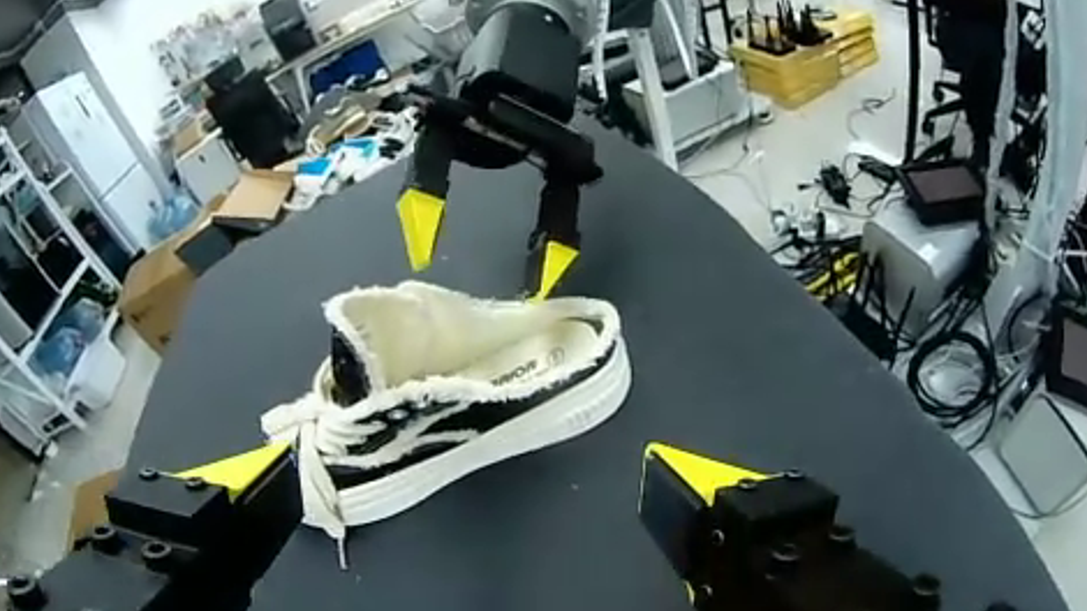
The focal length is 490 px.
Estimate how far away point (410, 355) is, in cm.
30.8
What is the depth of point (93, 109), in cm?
317.2
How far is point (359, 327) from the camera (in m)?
0.28
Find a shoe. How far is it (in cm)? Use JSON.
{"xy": [459, 396], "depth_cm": 23.7}
